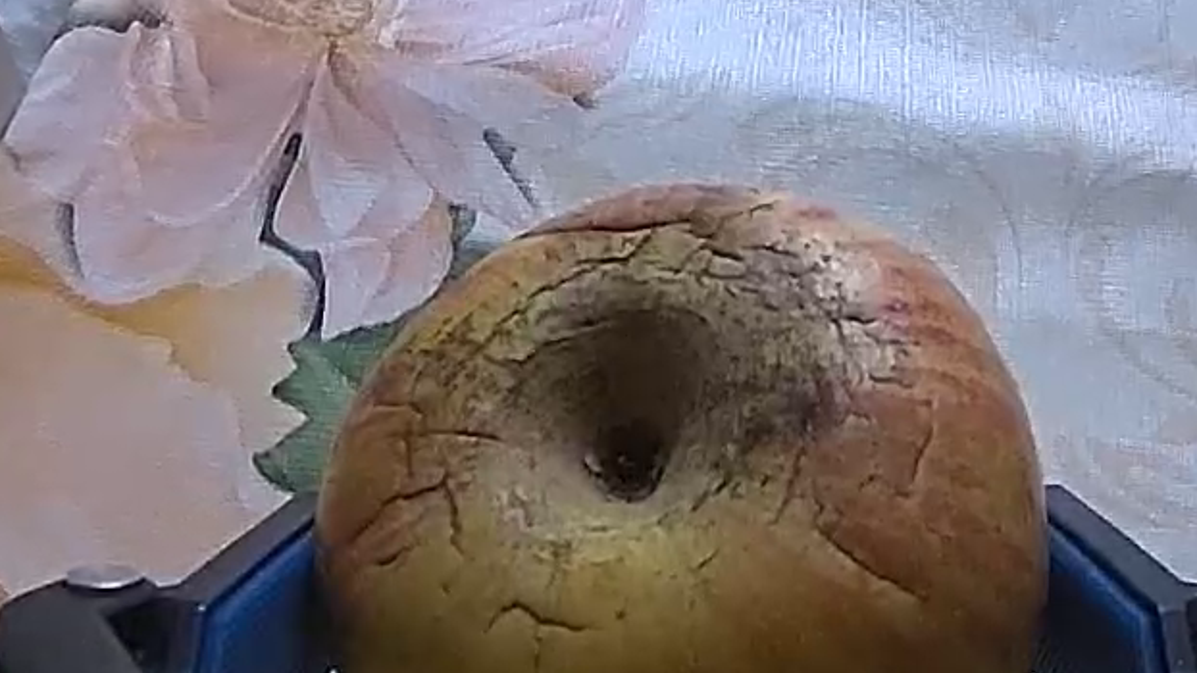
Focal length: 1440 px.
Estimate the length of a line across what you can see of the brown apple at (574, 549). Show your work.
True span ~ 6.0 cm
Opposite edges: (320, 549), (1044, 549)
Apparent span = 1044 - 320 = 724 px
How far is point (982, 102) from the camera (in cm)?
21.5
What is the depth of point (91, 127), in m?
0.204
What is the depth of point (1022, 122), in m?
0.213
